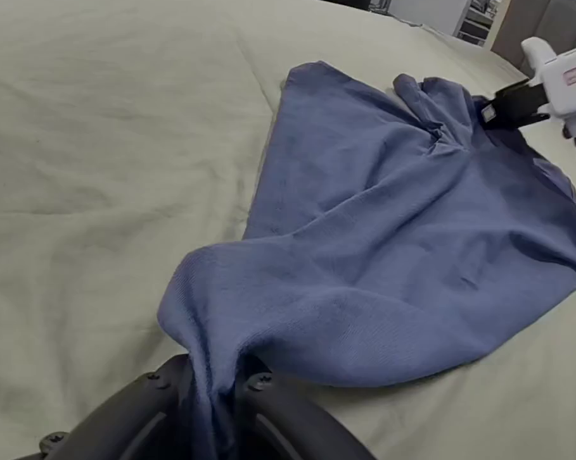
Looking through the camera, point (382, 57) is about 0.613 m away.
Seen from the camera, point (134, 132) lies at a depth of 0.275 m.
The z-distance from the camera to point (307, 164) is 0.292 m.
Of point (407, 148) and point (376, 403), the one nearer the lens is point (376, 403).
